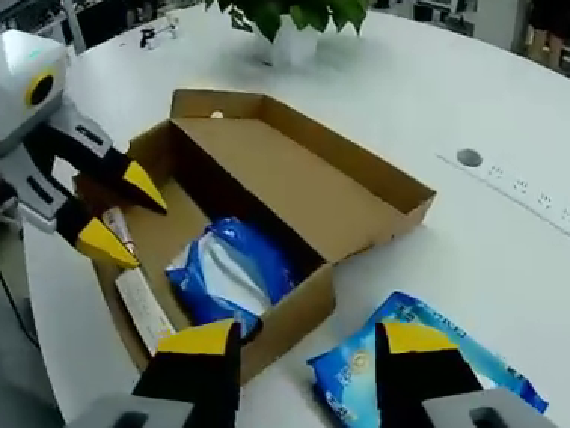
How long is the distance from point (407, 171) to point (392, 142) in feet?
0.206

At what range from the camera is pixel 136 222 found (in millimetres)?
384

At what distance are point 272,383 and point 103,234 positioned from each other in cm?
17.9

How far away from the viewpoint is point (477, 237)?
30.8 centimetres

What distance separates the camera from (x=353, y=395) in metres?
0.198

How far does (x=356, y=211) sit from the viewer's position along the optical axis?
30.0 centimetres

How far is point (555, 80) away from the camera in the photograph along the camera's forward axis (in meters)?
0.533

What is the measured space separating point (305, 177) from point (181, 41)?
896 mm

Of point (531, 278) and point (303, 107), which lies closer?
point (531, 278)

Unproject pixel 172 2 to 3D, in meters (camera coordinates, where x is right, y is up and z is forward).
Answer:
(-2.083, 3.701, 4.488)

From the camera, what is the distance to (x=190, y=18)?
47.17 inches

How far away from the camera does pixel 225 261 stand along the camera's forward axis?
273 millimetres

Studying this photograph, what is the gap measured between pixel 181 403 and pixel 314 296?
0.174 m

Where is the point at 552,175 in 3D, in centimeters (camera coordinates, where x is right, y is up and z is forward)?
(39.4, 4.6, 34.4)

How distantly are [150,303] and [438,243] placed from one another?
287mm

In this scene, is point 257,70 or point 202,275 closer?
point 202,275

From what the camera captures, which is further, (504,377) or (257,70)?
(257,70)

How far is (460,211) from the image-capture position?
0.334 m

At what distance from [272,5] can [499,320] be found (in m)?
0.575

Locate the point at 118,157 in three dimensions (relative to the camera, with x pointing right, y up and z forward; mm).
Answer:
(-133, 42, 225)

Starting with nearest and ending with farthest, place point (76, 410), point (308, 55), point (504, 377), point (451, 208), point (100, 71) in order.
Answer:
point (504, 377) → point (76, 410) → point (451, 208) → point (308, 55) → point (100, 71)

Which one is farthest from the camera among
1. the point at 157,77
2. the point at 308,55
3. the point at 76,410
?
the point at 157,77

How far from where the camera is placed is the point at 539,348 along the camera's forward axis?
211mm
